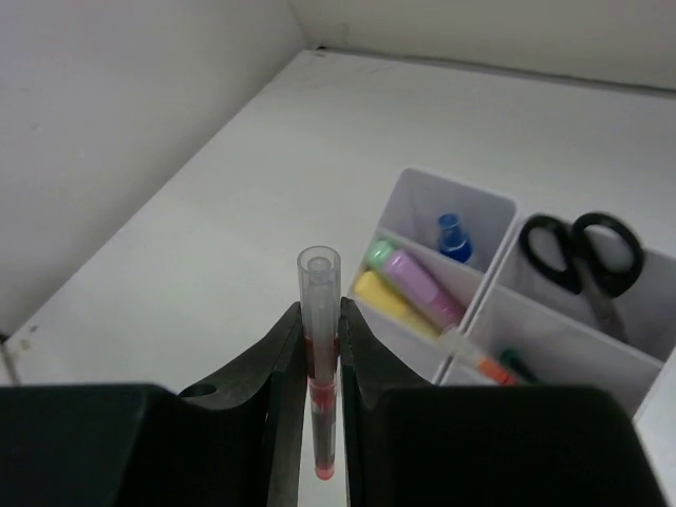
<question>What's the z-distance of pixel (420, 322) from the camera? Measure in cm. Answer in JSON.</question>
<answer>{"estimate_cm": 32.1}</answer>
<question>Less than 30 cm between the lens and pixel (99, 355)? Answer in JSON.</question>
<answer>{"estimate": false}</answer>
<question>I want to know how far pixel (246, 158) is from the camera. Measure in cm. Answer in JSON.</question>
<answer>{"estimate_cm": 64.1}</answer>
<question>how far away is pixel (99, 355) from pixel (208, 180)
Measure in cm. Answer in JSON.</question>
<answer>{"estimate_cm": 29.2}</answer>
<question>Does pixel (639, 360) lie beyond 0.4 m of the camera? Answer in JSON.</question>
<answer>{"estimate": false}</answer>
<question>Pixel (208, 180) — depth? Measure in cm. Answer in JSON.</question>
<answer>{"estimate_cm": 64.9}</answer>
